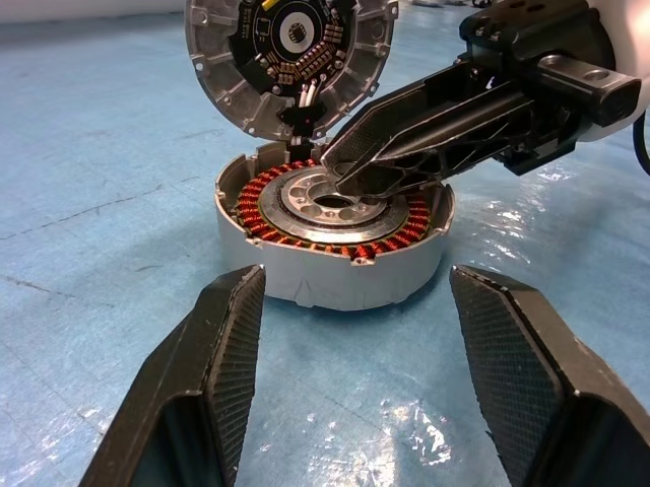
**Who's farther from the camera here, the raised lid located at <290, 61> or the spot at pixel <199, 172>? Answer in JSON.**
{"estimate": "spot at pixel <199, 172>"}

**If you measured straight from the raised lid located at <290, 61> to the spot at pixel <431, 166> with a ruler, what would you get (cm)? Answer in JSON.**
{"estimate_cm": 7.9}

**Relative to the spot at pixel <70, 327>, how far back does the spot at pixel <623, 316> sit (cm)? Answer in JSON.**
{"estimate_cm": 2.6}

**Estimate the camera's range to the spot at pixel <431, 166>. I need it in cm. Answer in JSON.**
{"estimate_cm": 14.4}

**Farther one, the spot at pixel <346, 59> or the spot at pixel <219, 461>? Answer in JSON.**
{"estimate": "spot at pixel <346, 59>"}

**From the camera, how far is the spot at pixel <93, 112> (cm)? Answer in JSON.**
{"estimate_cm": 30.2}

